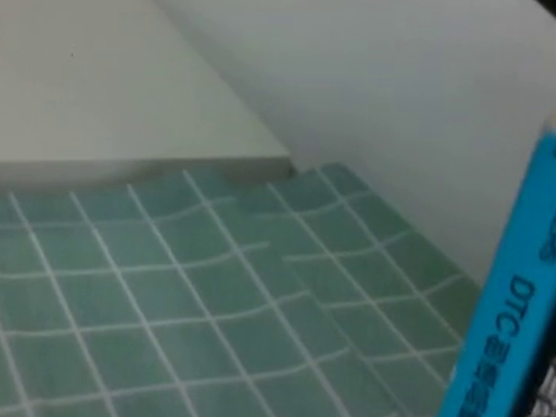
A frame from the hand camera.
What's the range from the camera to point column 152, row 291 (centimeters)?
about 56.3 cm

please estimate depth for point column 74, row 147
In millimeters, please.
about 674 mm

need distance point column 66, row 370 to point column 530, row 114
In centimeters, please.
about 34.5 cm

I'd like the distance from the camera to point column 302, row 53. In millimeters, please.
about 812 mm

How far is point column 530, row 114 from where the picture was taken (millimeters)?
about 637 mm

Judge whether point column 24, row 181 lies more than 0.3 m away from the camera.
yes

